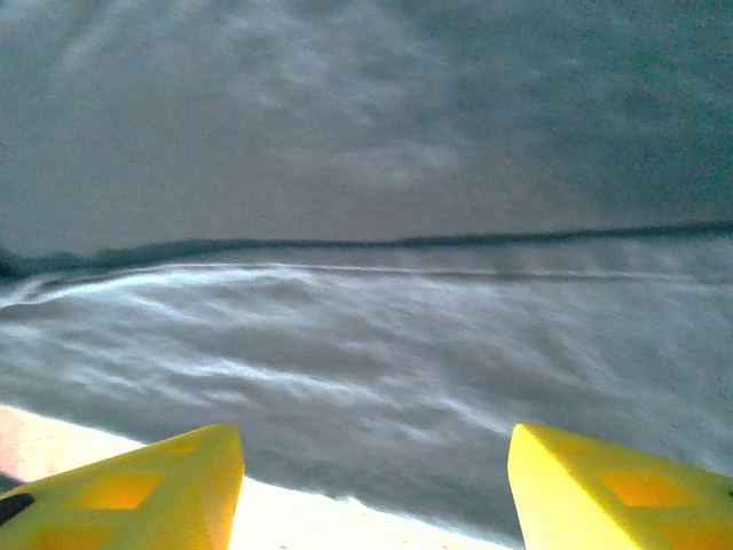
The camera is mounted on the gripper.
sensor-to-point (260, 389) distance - 22.6 cm
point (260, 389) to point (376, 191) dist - 11.8 cm
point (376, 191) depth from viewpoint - 17.3 cm
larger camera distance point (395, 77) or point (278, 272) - Point (278, 272)
